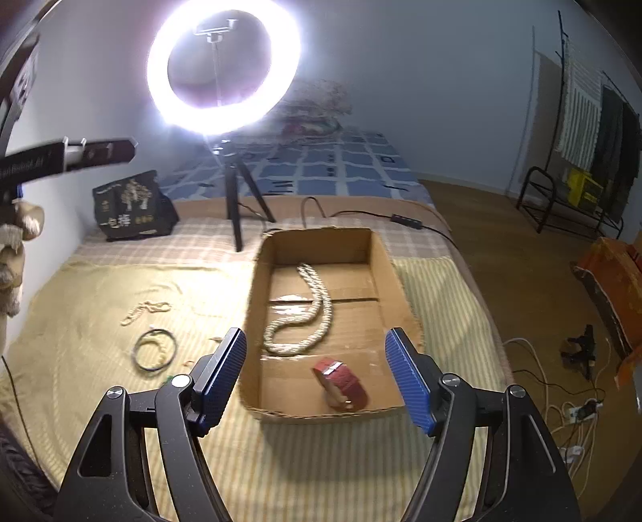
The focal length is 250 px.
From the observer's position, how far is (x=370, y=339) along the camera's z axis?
0.295 metres

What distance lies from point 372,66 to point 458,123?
692 mm

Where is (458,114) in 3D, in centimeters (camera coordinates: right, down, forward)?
(96.8, -103.7, 123.9)

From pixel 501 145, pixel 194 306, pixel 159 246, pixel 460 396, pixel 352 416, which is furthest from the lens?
pixel 501 145

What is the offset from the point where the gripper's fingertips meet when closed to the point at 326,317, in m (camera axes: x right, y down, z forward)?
(0.013, 0.029, 0.185)

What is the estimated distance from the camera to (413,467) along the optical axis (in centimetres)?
17.4

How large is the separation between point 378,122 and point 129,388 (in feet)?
5.669

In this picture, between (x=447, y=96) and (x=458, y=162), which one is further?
(x=458, y=162)

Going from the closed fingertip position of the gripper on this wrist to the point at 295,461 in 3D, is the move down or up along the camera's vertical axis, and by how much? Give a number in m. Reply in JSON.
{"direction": "down", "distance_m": 0.157}

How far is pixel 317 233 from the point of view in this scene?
371mm

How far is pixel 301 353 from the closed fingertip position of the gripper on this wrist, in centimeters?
16.6

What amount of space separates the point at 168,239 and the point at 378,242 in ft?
1.440

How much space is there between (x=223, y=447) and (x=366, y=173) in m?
0.819

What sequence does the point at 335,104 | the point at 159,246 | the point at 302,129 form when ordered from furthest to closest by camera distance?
the point at 302,129 → the point at 335,104 → the point at 159,246

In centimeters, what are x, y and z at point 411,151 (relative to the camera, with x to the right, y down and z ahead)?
(66.3, -79.6, 148.4)

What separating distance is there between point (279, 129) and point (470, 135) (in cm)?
132.7

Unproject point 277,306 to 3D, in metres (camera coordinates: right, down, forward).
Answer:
(-0.053, 0.055, 0.335)

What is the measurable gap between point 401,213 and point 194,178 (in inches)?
28.71

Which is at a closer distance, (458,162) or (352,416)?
(352,416)

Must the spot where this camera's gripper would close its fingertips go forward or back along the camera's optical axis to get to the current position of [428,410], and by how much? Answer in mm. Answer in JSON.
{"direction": "back", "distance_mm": 67}

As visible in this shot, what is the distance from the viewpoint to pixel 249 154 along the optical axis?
3.155 ft

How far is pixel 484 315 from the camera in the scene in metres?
0.305

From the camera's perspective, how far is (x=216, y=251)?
1.448 ft

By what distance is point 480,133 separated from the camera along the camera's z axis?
127.9 cm

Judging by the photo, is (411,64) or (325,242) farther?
(411,64)

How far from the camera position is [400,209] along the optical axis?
0.559 metres

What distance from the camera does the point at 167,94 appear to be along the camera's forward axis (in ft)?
0.950
